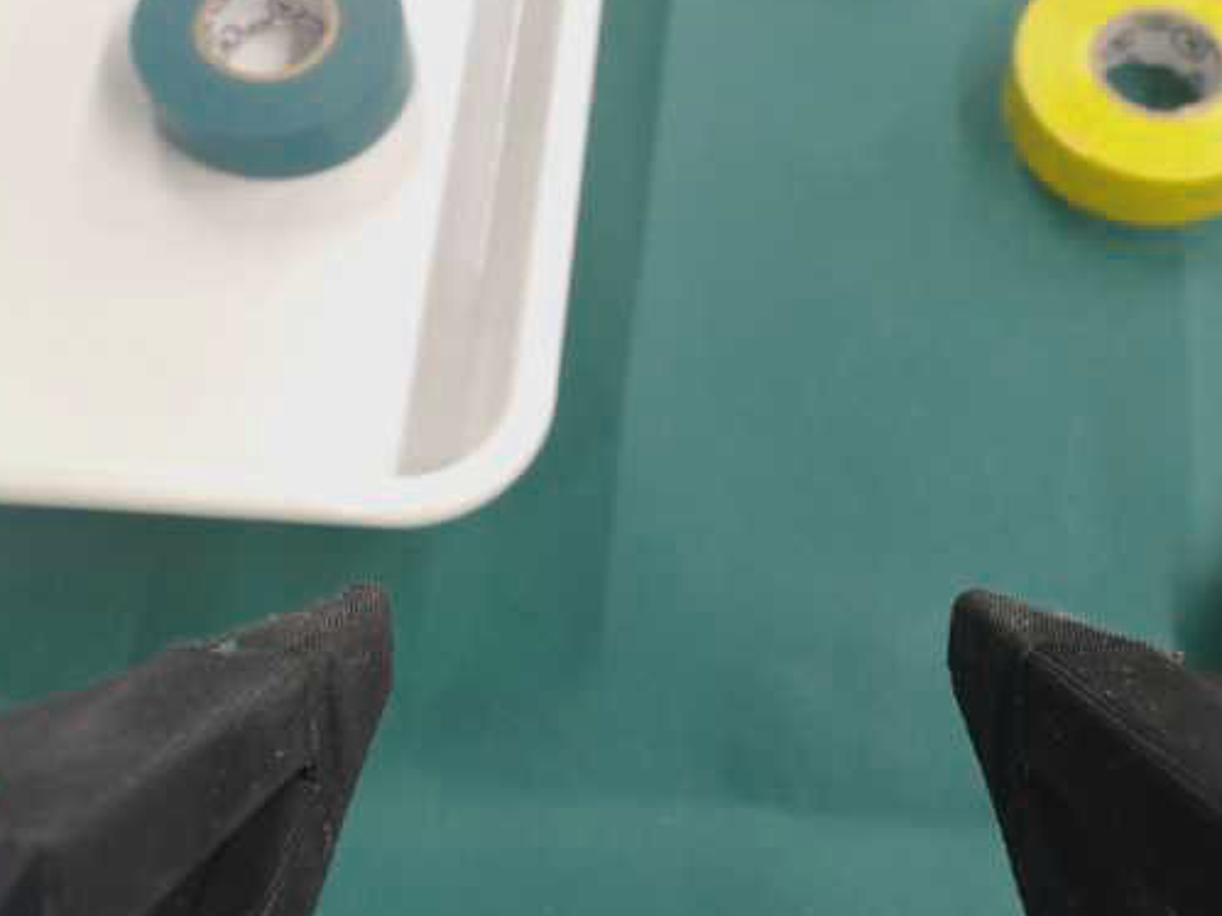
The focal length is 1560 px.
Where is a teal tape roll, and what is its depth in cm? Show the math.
Location: (275, 82)
Edges: (143, 80), (412, 80)
Span in pixels = 412 − 143 = 269 px
Actual span ≈ 6.8 cm
Depth = focal length × actual span ÷ span in pixels = 1560 × 6.8 ÷ 269 = 39.4 cm
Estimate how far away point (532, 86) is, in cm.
38.7
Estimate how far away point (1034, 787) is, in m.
0.143
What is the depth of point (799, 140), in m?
0.410
